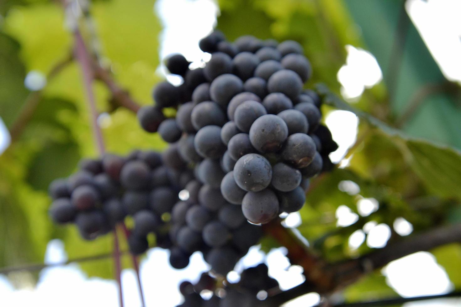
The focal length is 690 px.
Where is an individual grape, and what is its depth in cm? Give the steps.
Position in the image: (252, 172)
Edges: (234, 167), (271, 178)
Size in pixels = sqrt((271 - 234)**2 + (178 - 167)**2) = 39 px
Actual size ~ 1.5 cm
Distance from the camera = focal length * actual size / size in pixels = 690 * 1.5 / 39 = 26.5 cm
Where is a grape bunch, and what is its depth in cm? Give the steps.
Position in the image: (243, 127)
Edges: (217, 31), (268, 221)
Size in pixels = sqrt((268 - 217)**2 + (221 - 31)**2) = 197 px
Actual size ~ 8.6 cm
Distance from the camera = focal length * actual size / size in pixels = 690 * 8.6 / 197 = 30.1 cm
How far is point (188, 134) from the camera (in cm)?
31.7
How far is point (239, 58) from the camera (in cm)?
32.0
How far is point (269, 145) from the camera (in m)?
0.270
